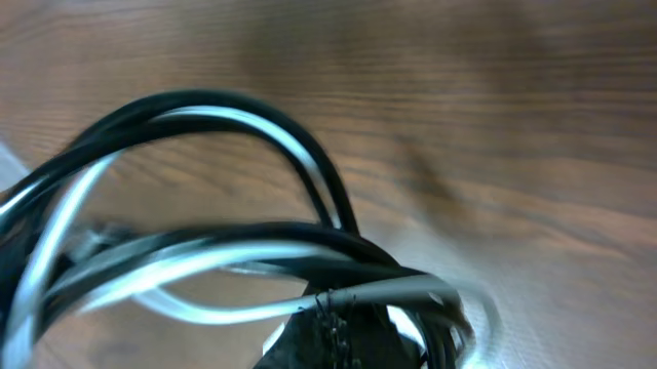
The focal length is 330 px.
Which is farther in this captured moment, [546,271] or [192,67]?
[192,67]

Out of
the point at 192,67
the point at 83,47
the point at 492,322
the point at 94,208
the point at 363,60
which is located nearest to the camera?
the point at 492,322

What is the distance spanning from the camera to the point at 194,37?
0.336m

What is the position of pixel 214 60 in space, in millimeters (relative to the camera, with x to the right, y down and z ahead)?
(-108, -119, 322)

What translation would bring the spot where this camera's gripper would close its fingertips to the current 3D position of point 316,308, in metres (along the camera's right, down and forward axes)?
(-0.002, -0.007, -0.020)

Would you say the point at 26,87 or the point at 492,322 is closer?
the point at 492,322

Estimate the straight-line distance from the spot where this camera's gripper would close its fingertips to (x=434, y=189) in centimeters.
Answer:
15.0

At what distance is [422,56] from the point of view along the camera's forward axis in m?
0.229

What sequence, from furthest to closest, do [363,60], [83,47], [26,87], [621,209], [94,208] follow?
[26,87], [83,47], [94,208], [363,60], [621,209]

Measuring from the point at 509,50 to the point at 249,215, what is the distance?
23.0cm

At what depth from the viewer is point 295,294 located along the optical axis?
270mm

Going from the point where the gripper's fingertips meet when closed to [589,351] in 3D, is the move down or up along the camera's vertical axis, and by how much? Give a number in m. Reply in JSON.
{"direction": "down", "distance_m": 0.057}

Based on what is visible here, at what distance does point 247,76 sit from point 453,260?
22.9cm

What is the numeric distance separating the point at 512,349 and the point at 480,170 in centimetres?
10.8

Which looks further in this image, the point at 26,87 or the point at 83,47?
the point at 26,87

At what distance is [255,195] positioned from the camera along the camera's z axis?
29.1cm

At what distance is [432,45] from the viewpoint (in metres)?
0.226

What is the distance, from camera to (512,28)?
0.204m

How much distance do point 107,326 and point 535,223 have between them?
44.6 centimetres

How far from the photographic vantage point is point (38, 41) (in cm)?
49.2

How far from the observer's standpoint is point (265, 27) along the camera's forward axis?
0.966ft

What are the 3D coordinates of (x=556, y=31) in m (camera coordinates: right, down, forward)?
(0.136, -0.089, 0.193)

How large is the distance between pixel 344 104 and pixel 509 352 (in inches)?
7.74

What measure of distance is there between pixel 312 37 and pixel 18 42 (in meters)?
0.544

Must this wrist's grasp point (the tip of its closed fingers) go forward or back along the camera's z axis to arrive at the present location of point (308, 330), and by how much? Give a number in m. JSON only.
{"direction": "back", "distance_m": 0.029}

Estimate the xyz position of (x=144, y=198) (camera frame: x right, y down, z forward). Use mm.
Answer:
(-198, 17, 362)

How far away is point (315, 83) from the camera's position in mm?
268
